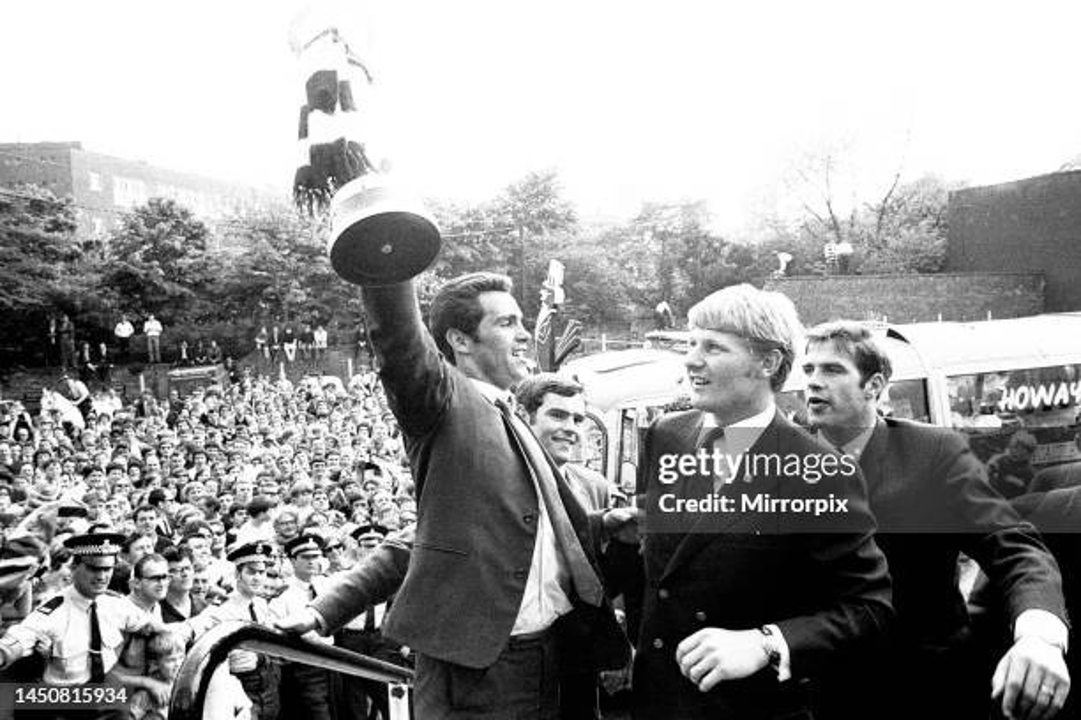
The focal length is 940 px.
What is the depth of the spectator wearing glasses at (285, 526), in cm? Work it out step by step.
Edges: (285, 506), (285, 545)
Actual span ~ 32.0 cm
Span in pixels = 545 - 506 = 39 px
Depth = focal length * actual span / span in pixels = 940 * 32.0 / 39 = 771.3 cm
